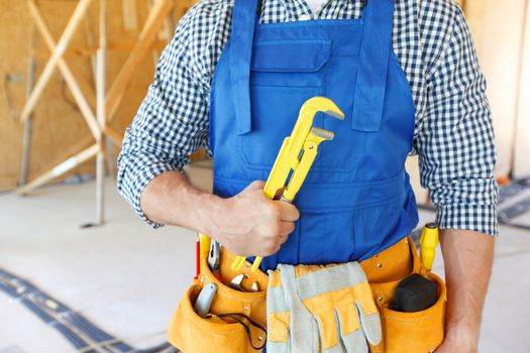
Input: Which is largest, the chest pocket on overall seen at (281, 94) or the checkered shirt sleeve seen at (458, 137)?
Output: The checkered shirt sleeve.
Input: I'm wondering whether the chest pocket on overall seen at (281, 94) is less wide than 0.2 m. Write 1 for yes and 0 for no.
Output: 1
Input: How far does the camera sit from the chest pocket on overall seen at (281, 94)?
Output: 1.30 m.
